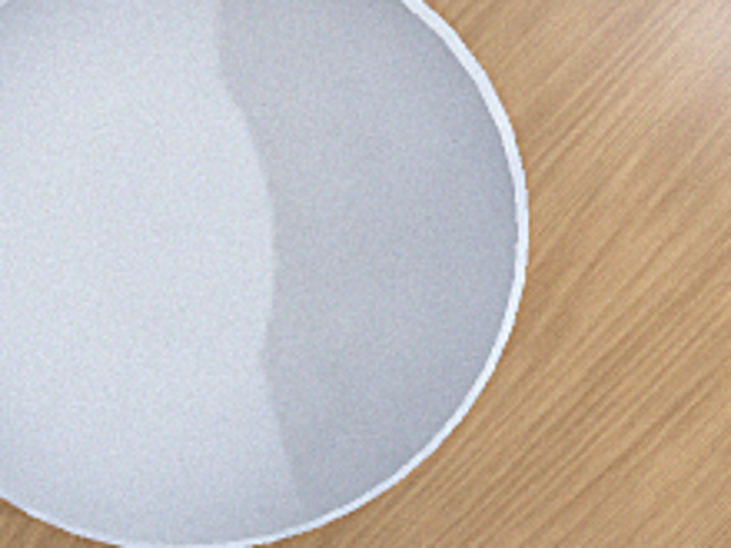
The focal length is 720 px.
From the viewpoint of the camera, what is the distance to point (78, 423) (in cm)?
19.7

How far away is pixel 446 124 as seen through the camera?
18.1cm

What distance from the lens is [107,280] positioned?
19.8 centimetres

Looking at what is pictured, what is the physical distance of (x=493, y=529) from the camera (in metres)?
0.286

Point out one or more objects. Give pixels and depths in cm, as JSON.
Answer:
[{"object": "bowl", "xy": [197, 237], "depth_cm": 20.0}]

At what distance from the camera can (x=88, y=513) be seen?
0.184m

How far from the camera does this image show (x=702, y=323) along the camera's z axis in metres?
0.270

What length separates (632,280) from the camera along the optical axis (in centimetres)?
25.1
